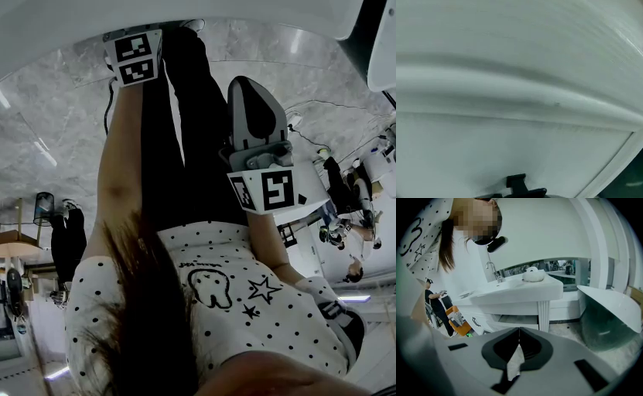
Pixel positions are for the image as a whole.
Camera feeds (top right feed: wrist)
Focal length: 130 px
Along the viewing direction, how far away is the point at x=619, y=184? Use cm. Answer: approx. 49.4 cm
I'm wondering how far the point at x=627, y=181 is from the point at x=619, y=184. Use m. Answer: approx. 0.053 m
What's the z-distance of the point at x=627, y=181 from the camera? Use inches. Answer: approx. 18.3 in
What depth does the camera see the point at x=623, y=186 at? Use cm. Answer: approx. 47.7 cm
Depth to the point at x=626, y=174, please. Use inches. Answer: approx. 18.7 in
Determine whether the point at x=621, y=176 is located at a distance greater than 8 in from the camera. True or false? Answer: true
